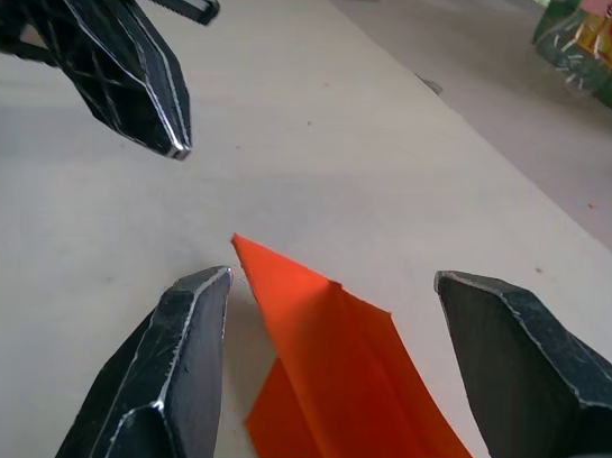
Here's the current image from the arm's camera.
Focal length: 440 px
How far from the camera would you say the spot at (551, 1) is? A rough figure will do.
Approximately 0.42 m
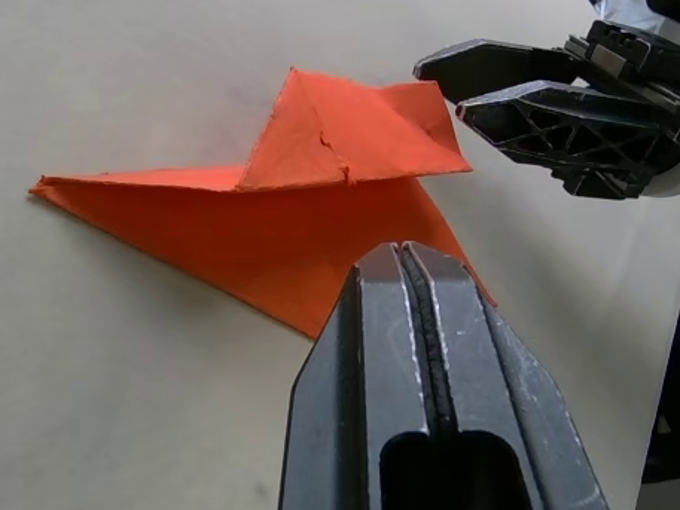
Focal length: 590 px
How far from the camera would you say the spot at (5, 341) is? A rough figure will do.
Approximately 0.14 m
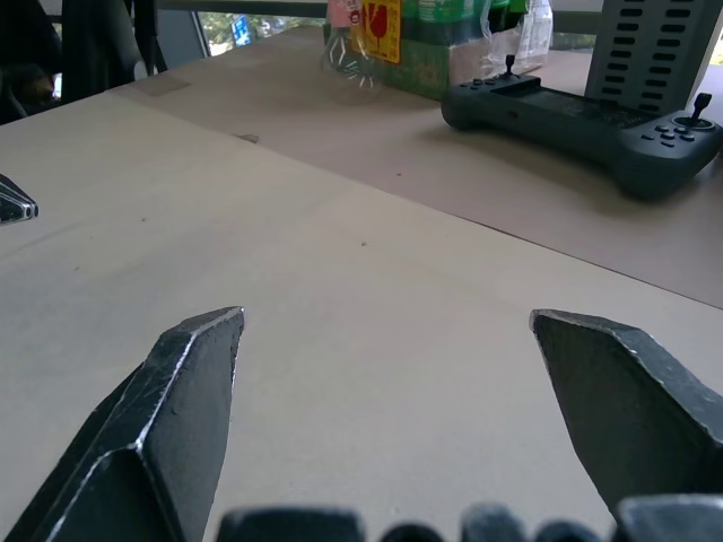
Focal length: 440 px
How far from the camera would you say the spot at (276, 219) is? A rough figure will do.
Approximately 0.30 m
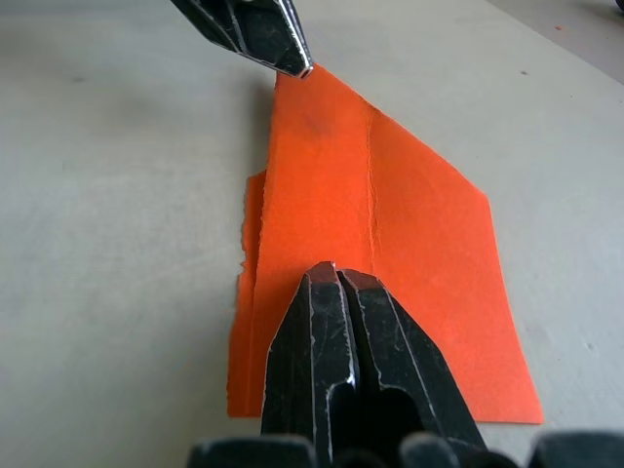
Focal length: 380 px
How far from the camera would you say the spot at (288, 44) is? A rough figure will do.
Approximately 0.12 m
